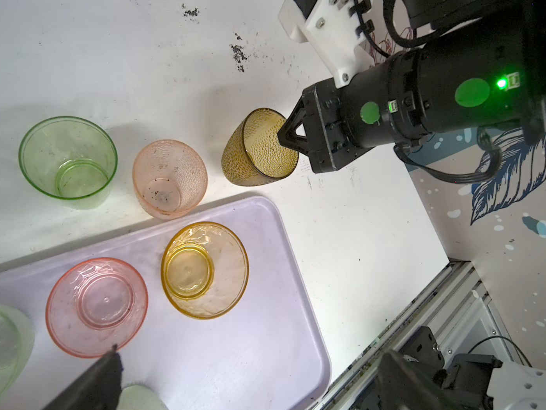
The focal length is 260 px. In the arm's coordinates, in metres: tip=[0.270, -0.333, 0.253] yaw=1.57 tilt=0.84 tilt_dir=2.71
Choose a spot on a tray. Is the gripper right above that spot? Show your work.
Tray: at (240, 382)
Where the gripper would land: (160, 316)
Error right in the image ≈ 0.100 m
Error up in the image ≈ -0.075 m
Image right, in the arm's axes = (cos(yaw), sin(yaw)) = (cos(1.57), sin(1.57)) = (0.001, 1.000)
Image up, in the arm's axes = (-sin(yaw), cos(yaw)) = (-1.000, 0.001)
Move = error right · image right + error up · image up = 0.100 · (0.001, 1.000) + (-0.075) · (-1.000, 0.001) = (0.075, 0.100) m
New position = tip + move = (0.270, -0.333) + (0.075, 0.100) = (0.345, -0.233) m
Length of the move = √(0.075² + 0.100²) = 0.125 m
Lined up (within 0.02 m)? 0.125 ≥ 0.02, so no
